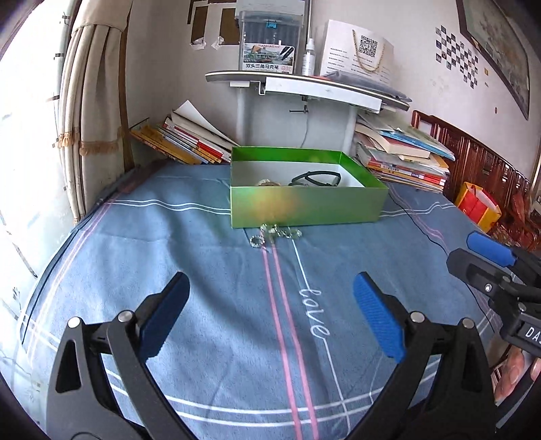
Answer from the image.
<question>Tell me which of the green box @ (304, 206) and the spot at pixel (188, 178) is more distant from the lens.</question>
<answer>The spot at pixel (188, 178) sits farther back.</answer>
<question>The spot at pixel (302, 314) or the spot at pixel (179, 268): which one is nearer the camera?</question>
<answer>The spot at pixel (302, 314) is closer.</answer>
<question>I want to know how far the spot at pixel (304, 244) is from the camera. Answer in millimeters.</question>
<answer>About 303 mm.</answer>
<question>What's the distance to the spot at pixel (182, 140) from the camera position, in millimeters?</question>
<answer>The depth is 483 mm.</answer>
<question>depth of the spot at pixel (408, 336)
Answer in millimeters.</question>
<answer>Somewhere near 56 mm.</answer>
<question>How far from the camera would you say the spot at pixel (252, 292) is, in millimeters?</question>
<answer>I'd say 228 mm.</answer>
